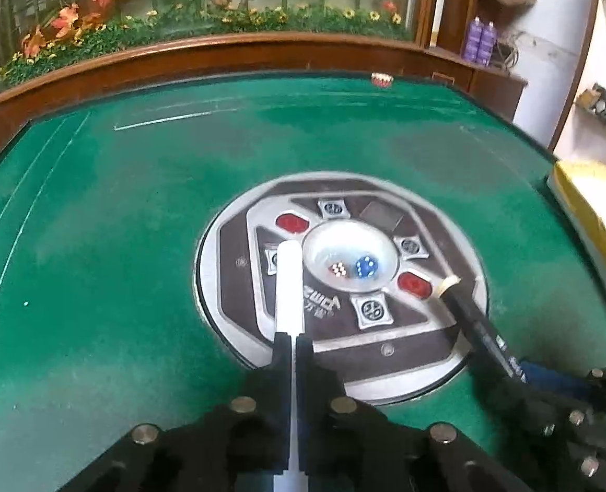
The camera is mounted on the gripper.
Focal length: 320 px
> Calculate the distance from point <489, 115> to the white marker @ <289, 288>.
0.531 meters
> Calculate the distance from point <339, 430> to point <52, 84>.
1.249 meters
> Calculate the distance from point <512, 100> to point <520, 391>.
1.674 meters
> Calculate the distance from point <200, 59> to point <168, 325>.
1.053 meters
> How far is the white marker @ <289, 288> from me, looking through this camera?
0.156 meters
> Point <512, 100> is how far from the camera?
1.234 meters
